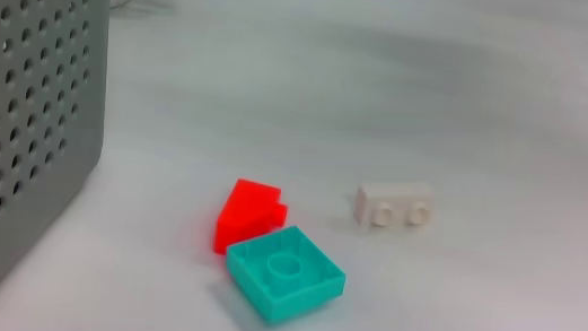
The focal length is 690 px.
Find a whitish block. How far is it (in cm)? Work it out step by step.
Location: (383, 205)
Endpoints: (354, 205), (432, 203)
Apparent size = √((432 - 354)² + (205 - 203)²) = 78 px
Physical size ≈ 3.2 cm
Distance from the camera = focal length × physical size / apparent size = 690 × 3.2 / 78 = 28.3 cm
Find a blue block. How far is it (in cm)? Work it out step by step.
Location: (280, 270)
Endpoints: (243, 291), (322, 252)
Apparent size = √((322 - 243)² + (291 - 252)²) = 88 px
Physical size ≈ 3.3 cm
Distance from the camera = focal length × physical size / apparent size = 690 × 3.3 / 88 = 25.9 cm
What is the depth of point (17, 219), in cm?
23.7
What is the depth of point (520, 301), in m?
0.26
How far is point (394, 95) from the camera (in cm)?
41.6
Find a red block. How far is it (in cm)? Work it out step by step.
Location: (253, 210)
Endpoints: (220, 213), (275, 227)
Apparent size = √((275 - 220)² + (227 - 213)²) = 57 px
Physical size ≈ 2.4 cm
Distance from the camera = focal length × physical size / apparent size = 690 × 2.4 / 57 = 29.1 cm
